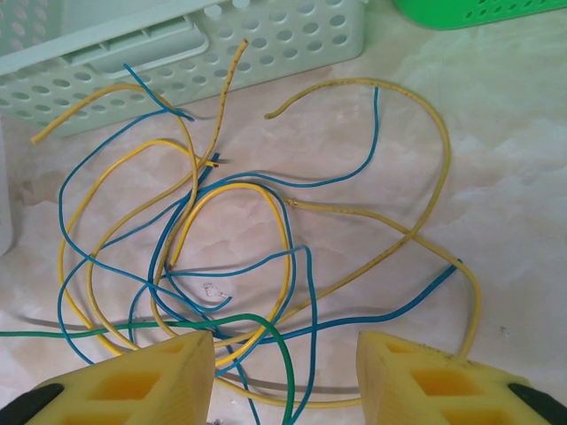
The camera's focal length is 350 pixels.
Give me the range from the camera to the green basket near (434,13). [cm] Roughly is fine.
19 centimeters
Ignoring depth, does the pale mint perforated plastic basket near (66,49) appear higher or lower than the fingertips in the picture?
higher
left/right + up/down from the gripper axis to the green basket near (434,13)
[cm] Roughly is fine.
8 centimeters right; 9 centimeters up
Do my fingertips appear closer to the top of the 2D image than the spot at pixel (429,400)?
yes
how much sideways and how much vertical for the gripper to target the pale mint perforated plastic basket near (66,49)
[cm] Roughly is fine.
11 centimeters left; 7 centimeters up
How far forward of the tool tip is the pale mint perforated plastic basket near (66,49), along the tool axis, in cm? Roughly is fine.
12 centimeters
